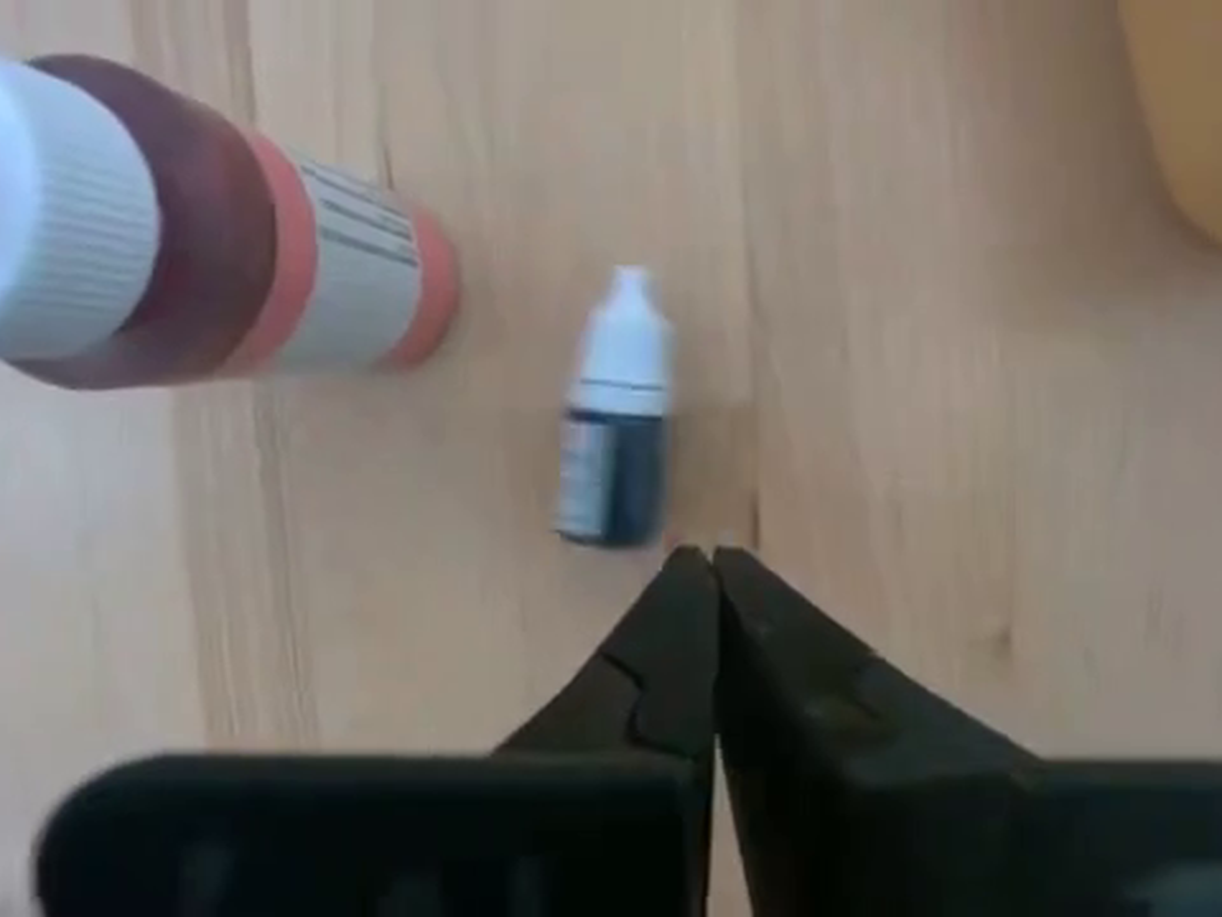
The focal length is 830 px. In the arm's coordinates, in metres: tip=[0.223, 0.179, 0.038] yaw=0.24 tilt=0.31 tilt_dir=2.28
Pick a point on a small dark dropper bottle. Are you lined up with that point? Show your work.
Small dark dropper bottle: pixel (612, 454)
Going straight down, the gripper lands at: (732, 530)
Error right in the picture ≈ -0.020 m
Error up in the picture ≈ 0.016 m
Picture right, in the arm's axes = (cos(yaw), sin(yaw)) = (cos(0.24), sin(0.24)) = (0.971, 0.238)
Picture up, in the arm's axes = (-sin(yaw), cos(yaw)) = (-0.238, 0.971)
Move = error right × picture right + error up × picture up = -0.020 × (0.971, 0.238) + 0.016 × (-0.238, 0.971) = (-0.023, 0.011) m
Target = tip + move = (0.223, 0.179) + (-0.023, 0.011) = (0.200, 0.190) m
Distance to move = √((-0.023)² + 0.011²) = 0.025 m
Lined up (within 0.02 m)? 0.025 ≥ 0.02, so no
